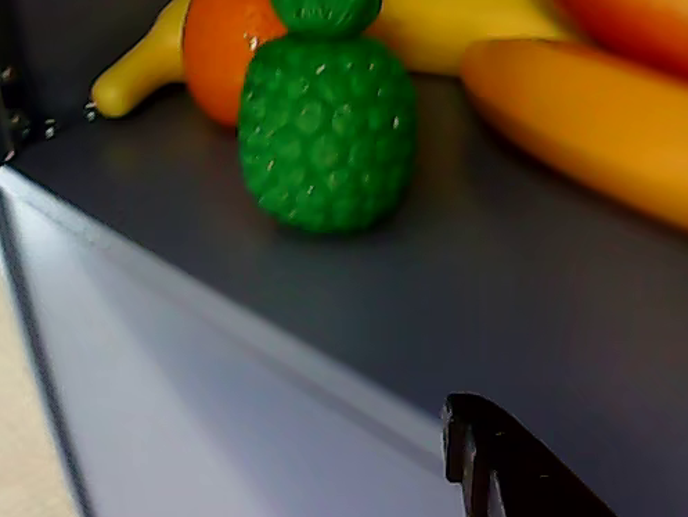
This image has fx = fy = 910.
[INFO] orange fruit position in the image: (220, 39)
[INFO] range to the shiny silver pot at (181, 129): shiny silver pot not found
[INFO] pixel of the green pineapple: (326, 126)
